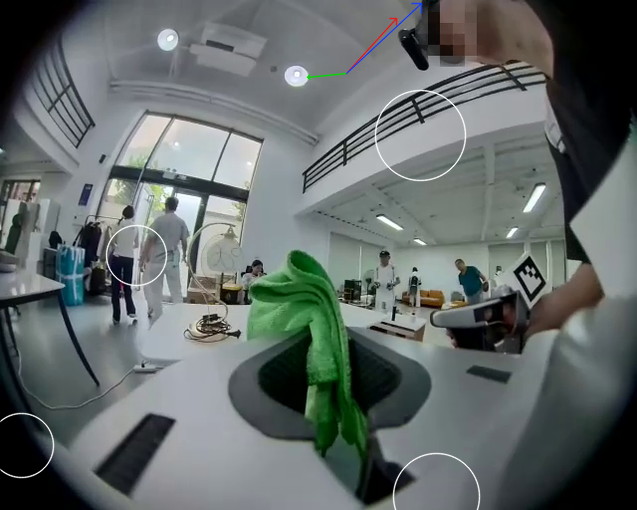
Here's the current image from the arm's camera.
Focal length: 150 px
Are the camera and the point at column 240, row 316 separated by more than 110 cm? No.
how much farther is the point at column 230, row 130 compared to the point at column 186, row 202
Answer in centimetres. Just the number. 48
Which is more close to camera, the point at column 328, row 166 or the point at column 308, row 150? point at column 328, row 166
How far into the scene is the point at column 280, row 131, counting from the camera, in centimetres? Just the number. 354
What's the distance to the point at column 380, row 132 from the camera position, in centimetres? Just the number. 209
